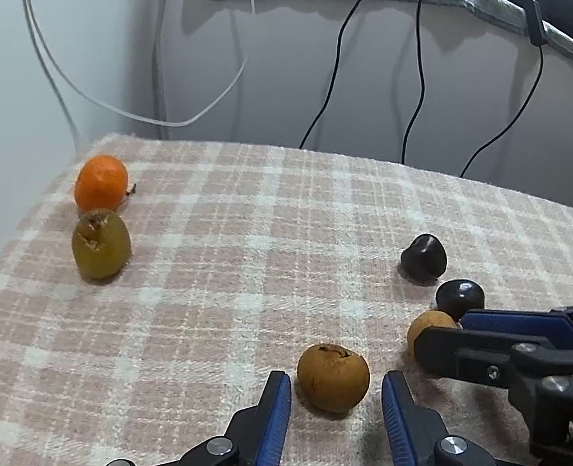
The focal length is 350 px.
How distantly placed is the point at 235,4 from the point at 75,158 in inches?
9.97

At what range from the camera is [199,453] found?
0.07 metres

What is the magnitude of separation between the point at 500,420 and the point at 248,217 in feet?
0.56

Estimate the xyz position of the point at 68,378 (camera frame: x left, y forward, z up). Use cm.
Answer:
(9.6, 11.6, -5.5)

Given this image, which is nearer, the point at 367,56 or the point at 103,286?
the point at 103,286

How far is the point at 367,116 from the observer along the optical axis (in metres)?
0.44

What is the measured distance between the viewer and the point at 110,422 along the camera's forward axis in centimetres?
10.5

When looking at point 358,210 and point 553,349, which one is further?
point 358,210

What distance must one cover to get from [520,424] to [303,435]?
0.10m

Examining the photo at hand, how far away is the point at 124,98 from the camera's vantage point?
33.8cm

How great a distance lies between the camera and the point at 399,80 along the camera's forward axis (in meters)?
0.40

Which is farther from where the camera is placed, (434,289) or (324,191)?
(324,191)

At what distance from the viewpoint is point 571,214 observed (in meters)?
0.28

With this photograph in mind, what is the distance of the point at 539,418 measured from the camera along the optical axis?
0.178 feet

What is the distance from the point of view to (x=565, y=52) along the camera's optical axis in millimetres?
318

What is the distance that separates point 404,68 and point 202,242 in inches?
13.94

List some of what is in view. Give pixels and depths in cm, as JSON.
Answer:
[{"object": "brown fruit", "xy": [334, 377], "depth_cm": 11.0}, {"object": "checked cloth", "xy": [232, 268], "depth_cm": 17.2}]

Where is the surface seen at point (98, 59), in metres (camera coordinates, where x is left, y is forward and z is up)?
(0.181, 0.262, 0.171)
